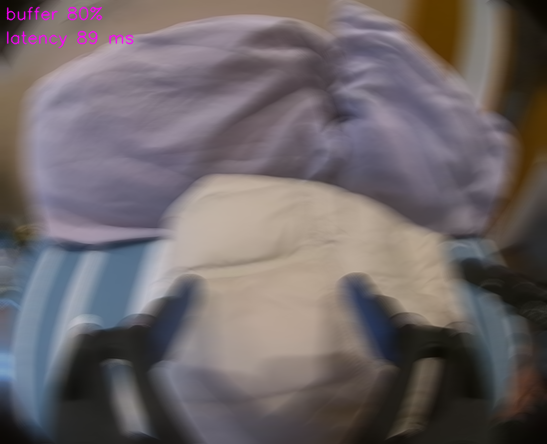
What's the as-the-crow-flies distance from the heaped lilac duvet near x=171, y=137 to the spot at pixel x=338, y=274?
8.8 in.
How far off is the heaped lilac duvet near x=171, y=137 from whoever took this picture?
8.2 in.
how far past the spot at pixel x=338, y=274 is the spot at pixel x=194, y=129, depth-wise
2.8 in.
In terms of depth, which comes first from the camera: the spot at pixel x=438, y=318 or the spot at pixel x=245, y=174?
The spot at pixel x=438, y=318.
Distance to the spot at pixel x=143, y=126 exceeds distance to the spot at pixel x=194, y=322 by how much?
2.9 in.
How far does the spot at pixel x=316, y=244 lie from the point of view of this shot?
6.1 in.
